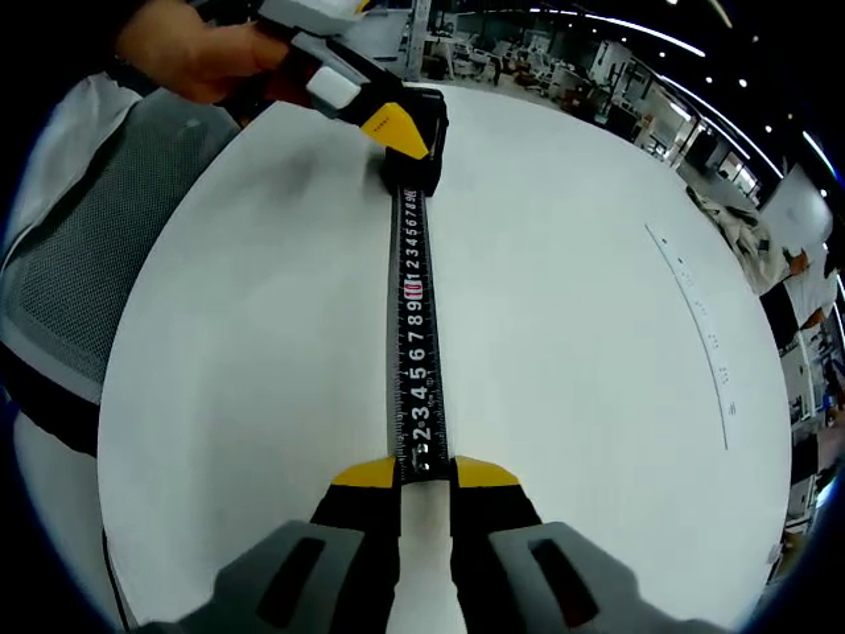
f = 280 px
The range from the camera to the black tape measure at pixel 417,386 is 5.1 inches.
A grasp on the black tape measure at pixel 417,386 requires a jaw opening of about 1.0 inches.
